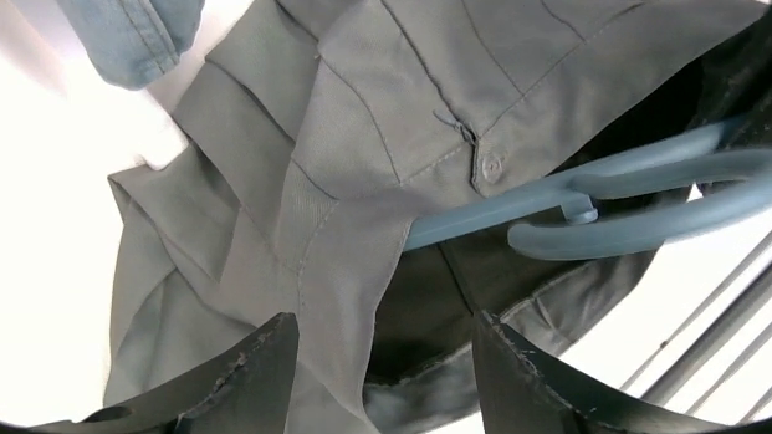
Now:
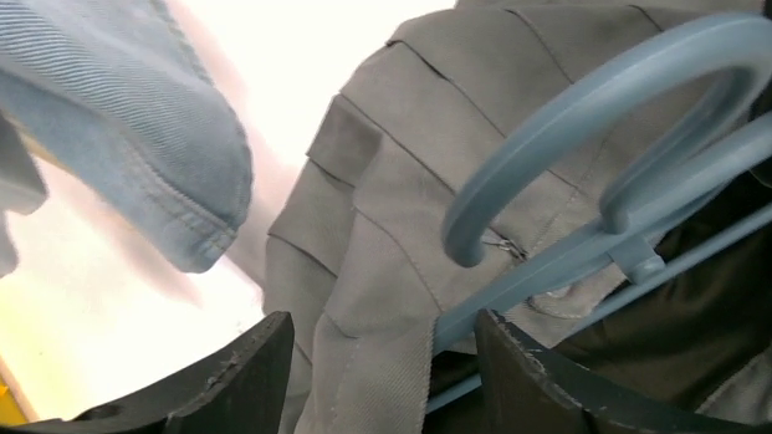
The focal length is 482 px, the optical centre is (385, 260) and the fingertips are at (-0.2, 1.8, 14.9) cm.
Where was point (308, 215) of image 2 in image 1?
[255, 51]
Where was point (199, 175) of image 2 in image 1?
out of view
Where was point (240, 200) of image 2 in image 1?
[192, 26]
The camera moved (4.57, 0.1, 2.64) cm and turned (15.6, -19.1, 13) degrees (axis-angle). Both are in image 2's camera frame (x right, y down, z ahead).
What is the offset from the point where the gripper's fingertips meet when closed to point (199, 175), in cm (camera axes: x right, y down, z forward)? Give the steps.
Same point in image 1: out of view, so can't triangulate
Estimated depth: about 18.8 cm
Right of the camera = (x - centre x) * depth / focal length = (199 - 385) * 18.8 / 482 = -7.3 cm
Down from the camera = (y - centre y) * depth / focal length = (175 - 260) * 18.8 / 482 = -3.3 cm
From the fingertips = (right, down, depth) - fingertips = (-7.3, -3.3, 18.8) - (-0.2, 1.8, 14.9) = (-7.1, -5.1, 3.9) cm
Between the fingers? no
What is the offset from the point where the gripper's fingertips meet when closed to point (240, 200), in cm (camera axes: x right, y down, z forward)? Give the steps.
Same point in image 1: (192, 26)
Lens distortion: small
Corrected for the turn = (192, 26) rotated by (-15.6, 19.1, -13) degrees = (343, 208)
Shift in x = 343 - 240 = 103 px
Pixels from centre = 343 - 385 = -42 px
Depth = (focal length * move right - pixels from centre * move ahead) / shift = (482 * 4.57 - (-42) * 2.64) / 103 = (2202.74 - (-110.88)) / 103 = 2313.62 / 103 = 22.5 cm
Right of the camera = (x - centre x) * depth / focal length = (240 - 385) * 22.5 / 482 = -6.8 cm
Down from the camera = (y - centre y) * depth / focal length = (200 - 260) * 22.5 / 482 = -2.8 cm
From the fingertips = (right, down, depth) - fingertips = (-6.8, -2.8, 22.5) - (-0.2, 1.8, 14.9) = (-6.6, -4.6, 7.6) cm
Between the fingers? no
